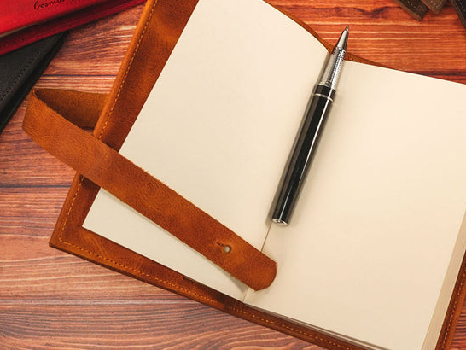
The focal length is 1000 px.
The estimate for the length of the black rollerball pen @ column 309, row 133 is 126 millimeters.
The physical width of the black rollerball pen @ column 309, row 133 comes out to 12 millimeters.
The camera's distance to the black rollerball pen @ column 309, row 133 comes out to 604 millimeters.
